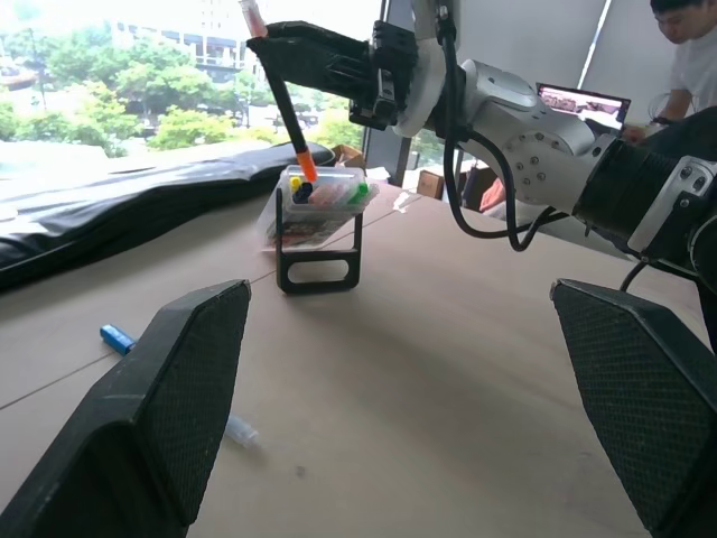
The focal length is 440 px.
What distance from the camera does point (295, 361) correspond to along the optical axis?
0.31 metres

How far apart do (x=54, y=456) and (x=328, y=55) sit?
25.6 cm

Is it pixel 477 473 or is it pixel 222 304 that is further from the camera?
pixel 477 473

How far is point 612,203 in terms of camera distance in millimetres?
261

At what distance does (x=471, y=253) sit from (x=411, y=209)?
14.1 cm

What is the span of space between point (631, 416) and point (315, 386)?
0.24 m

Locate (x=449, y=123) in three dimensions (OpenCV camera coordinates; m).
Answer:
(0.055, -0.090, 0.269)

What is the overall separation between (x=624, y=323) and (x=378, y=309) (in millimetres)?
318

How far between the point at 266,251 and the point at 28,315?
209mm

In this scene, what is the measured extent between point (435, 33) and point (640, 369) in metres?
0.24

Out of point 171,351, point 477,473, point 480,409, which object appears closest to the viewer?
point 171,351

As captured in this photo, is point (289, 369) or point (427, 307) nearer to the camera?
point (289, 369)

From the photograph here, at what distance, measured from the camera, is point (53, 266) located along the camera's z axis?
1.144ft

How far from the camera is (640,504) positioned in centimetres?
6.8

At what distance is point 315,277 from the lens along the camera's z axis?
1.347 ft

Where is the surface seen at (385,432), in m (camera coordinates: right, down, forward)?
(0.016, 0.098, 0.268)

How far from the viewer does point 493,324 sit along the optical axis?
39.3 centimetres

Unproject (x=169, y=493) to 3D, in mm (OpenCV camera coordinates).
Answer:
(-28, 32, 63)

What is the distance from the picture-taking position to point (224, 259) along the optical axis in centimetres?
43.0

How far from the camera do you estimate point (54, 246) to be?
0.35 m

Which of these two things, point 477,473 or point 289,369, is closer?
point 477,473

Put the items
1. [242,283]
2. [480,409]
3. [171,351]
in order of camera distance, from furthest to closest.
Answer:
1. [480,409]
2. [242,283]
3. [171,351]

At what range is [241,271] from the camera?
0.41m
